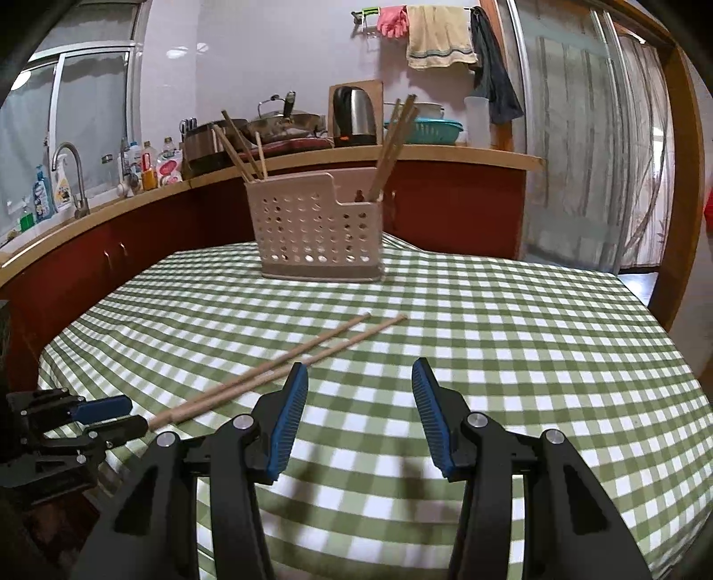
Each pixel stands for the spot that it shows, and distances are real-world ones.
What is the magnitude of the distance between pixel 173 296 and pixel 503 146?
122.6 centimetres

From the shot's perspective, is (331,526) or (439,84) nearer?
(331,526)

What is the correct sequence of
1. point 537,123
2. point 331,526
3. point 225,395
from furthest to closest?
1. point 537,123
2. point 225,395
3. point 331,526

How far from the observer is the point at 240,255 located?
504 millimetres

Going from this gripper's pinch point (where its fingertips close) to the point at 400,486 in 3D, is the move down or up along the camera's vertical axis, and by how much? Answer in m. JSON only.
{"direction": "down", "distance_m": 0.071}

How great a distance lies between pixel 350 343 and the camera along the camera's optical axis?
25.1 centimetres

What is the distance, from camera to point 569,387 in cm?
17.3

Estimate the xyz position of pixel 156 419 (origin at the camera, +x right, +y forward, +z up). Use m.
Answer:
(-0.168, 0.165, -0.098)

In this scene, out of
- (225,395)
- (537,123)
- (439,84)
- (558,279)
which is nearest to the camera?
(225,395)

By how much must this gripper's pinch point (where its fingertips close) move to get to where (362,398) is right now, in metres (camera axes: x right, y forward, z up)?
(0.002, 0.066, -0.036)

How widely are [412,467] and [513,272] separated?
333 mm

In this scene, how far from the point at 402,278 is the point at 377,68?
1.145 m

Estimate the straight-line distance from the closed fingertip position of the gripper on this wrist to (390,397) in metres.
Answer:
0.078

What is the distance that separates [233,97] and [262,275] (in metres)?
1.446

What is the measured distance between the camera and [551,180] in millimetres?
1099

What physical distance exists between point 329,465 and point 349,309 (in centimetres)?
18.3

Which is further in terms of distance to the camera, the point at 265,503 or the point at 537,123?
the point at 537,123

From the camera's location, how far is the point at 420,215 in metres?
0.669

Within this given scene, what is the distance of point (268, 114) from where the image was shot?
2.553ft

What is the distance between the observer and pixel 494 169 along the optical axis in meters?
0.549

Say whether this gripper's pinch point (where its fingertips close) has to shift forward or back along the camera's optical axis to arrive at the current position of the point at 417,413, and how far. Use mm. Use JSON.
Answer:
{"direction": "forward", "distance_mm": 49}

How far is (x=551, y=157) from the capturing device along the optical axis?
103.9 cm

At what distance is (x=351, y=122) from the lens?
0.724m

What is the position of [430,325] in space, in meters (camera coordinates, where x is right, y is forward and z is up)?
(0.073, 0.270, -0.024)

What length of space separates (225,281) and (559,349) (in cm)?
45.9

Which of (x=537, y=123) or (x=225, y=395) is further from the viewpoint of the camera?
(x=537, y=123)

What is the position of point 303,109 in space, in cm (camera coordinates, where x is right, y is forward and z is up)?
(-26.9, 108.2, 93.4)
